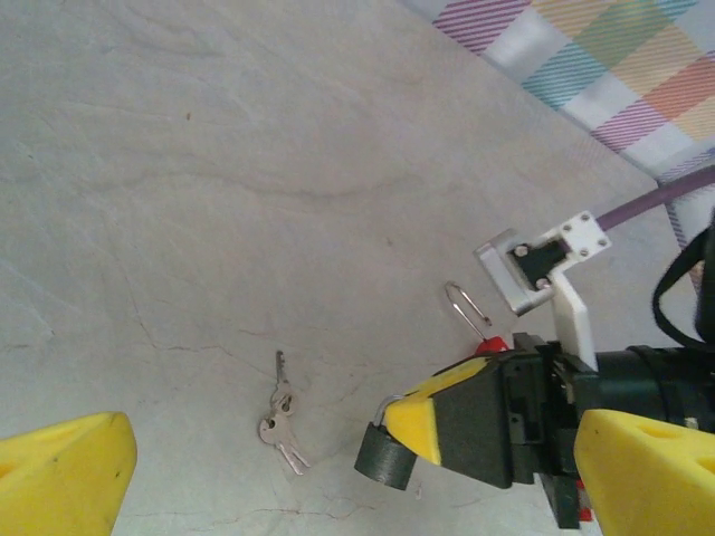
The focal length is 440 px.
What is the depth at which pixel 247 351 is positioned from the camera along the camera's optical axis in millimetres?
265

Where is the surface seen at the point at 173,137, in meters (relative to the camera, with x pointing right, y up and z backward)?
(-0.119, 0.089, -0.294)

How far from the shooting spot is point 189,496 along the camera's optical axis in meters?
0.22

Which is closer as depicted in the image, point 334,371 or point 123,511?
point 123,511

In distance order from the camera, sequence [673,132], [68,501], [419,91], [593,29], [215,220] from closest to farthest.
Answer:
[68,501] < [215,220] < [419,91] < [593,29] < [673,132]

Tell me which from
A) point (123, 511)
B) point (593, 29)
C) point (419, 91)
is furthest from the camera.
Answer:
point (593, 29)

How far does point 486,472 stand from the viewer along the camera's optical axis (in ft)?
0.70

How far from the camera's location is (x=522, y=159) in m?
0.55

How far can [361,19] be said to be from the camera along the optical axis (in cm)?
47.4

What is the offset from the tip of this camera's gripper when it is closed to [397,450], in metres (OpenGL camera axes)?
(0.025, -0.065, -0.150)

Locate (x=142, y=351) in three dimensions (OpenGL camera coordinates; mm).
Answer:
(-112, -44, -234)

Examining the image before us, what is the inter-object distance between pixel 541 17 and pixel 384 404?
1.858 ft

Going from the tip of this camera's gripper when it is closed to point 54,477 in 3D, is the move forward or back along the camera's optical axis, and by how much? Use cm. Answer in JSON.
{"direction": "back", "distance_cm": 2.3}

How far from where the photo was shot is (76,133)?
259 mm

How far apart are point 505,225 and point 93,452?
45.4 cm

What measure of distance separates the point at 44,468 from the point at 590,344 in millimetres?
210

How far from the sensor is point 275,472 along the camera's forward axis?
24.6 centimetres

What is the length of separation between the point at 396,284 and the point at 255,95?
0.19m

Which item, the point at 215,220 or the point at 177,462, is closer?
the point at 177,462

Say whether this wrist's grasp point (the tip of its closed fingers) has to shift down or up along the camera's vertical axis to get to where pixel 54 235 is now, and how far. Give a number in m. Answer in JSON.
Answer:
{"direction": "up", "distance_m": 0.054}

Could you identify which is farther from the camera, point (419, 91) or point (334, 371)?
point (419, 91)

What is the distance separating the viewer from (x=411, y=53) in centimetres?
50.5

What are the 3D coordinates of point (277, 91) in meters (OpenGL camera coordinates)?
(-0.061, 0.148, -0.363)

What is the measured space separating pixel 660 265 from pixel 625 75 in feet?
0.95

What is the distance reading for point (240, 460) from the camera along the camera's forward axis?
0.24 m

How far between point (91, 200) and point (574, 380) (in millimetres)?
266

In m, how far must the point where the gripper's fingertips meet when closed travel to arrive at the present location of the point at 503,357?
0.15
